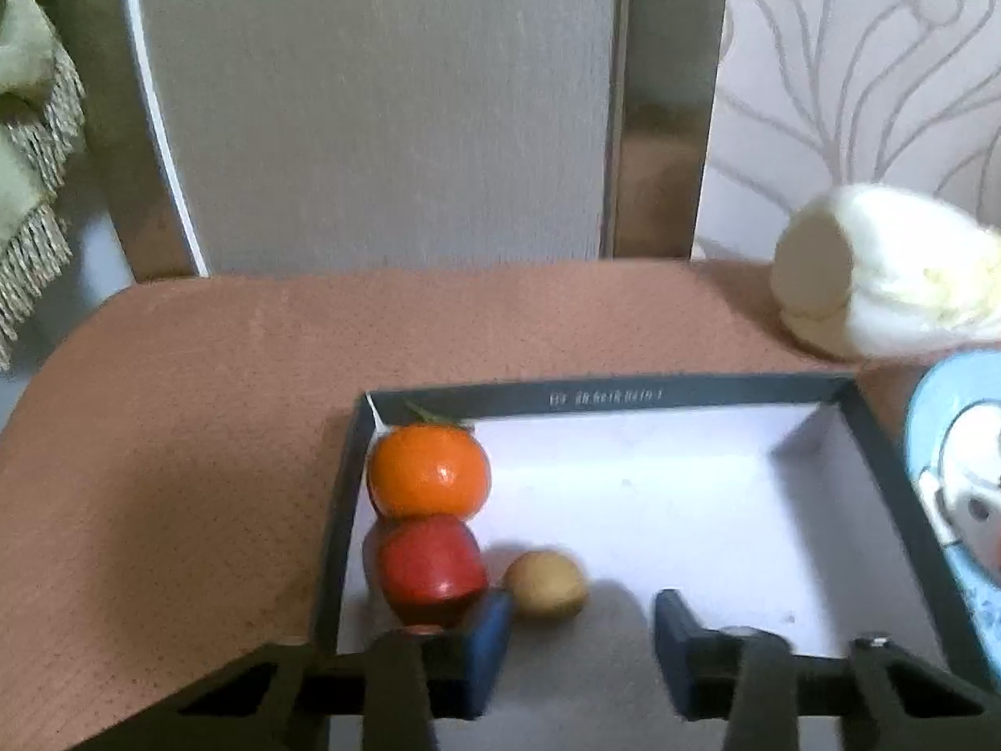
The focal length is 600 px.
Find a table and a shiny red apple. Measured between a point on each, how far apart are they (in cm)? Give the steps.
Table: pixel (180, 441), depth: about 21.7 cm
Shiny red apple: pixel (432, 568), depth: about 15.5 cm
Offset in the image plane: about 13.8 cm
Depth offset = 21.7 - 15.5 = 6.2 cm
Total distance = sqrt(offset in the image plane^2 + depth offset^2) = sqrt(13.8^2 + 6.2^2) = 15.1 cm
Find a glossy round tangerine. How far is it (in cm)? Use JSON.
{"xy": [428, 467], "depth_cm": 17.0}
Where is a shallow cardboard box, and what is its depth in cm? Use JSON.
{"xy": [863, 441], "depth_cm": 18.9}
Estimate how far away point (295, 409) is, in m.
0.231
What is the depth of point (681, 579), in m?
0.185
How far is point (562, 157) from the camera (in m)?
0.313
